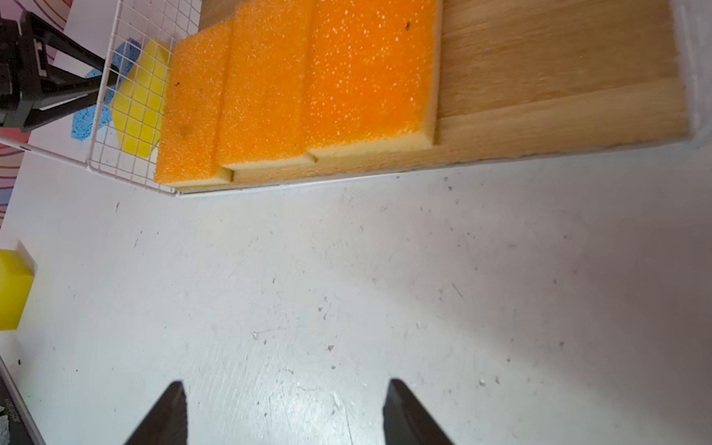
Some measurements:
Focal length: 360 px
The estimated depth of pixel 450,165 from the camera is 18.9 centimeters.
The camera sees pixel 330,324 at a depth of 21.2 centimeters.
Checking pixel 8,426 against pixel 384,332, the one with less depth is pixel 384,332.
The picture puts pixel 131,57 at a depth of 34.3 centimeters.
